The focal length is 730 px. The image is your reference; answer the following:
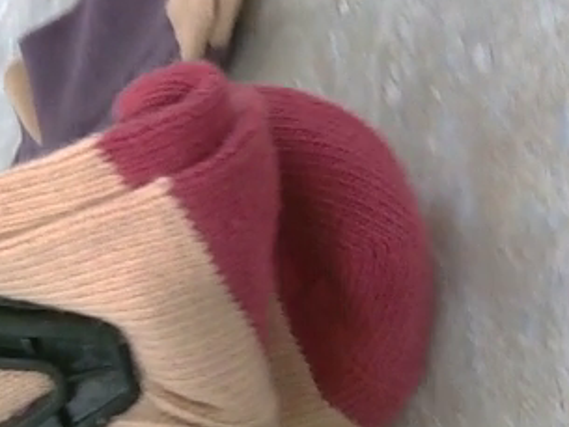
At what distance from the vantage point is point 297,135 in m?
0.124

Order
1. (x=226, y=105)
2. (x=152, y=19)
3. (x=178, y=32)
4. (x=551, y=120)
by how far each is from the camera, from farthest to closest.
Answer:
(x=152, y=19), (x=178, y=32), (x=551, y=120), (x=226, y=105)

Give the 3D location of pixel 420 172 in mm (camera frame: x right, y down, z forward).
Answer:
(28, -8, 154)

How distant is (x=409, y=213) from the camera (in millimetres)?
133

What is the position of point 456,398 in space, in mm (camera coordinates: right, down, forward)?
(33, 36, 141)

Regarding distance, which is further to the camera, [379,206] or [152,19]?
[152,19]

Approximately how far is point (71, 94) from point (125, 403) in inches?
7.21

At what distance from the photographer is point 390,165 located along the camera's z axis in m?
0.132

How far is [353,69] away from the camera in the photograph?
17.3 cm

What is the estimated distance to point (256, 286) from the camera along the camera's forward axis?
116mm

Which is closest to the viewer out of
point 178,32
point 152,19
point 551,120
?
point 551,120

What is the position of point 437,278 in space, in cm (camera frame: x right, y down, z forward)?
(3.0, 1.3, 14.8)

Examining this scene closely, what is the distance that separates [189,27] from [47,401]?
0.380 ft

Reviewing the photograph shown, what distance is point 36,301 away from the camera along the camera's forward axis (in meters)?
0.116

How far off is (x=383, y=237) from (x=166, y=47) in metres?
0.114

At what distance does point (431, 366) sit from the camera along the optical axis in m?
0.146

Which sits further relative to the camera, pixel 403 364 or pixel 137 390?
pixel 403 364

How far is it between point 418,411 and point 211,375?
0.054 m

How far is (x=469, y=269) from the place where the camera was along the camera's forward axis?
0.464ft

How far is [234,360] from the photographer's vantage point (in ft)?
0.374

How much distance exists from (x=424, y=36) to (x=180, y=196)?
7.6 cm

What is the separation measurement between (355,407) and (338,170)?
0.046 metres
